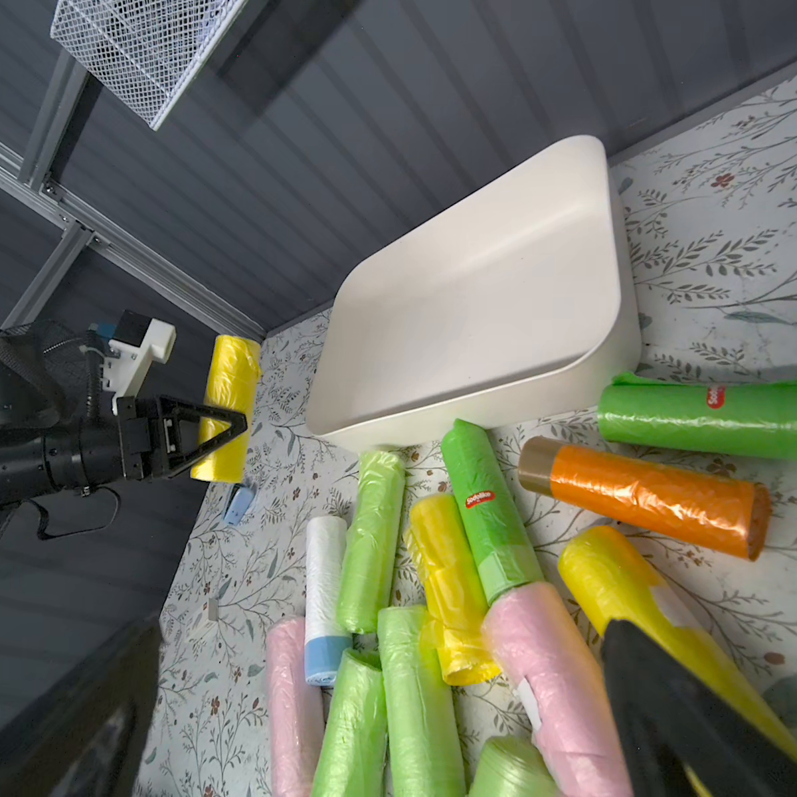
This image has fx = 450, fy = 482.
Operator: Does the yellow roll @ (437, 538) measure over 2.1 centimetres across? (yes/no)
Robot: Yes
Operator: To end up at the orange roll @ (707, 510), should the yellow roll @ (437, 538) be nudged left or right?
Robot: right
